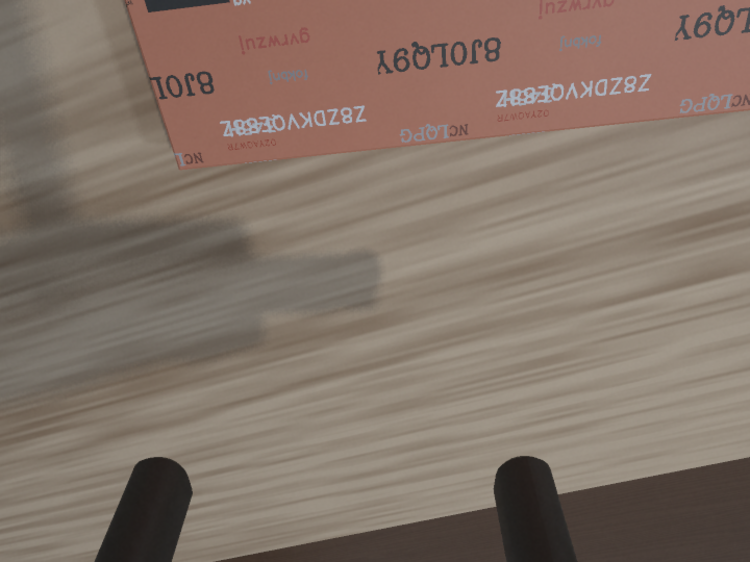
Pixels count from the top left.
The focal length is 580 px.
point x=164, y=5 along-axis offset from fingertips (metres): 0.081
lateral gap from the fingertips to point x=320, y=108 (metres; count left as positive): +0.009
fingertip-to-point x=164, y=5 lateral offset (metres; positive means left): +0.048
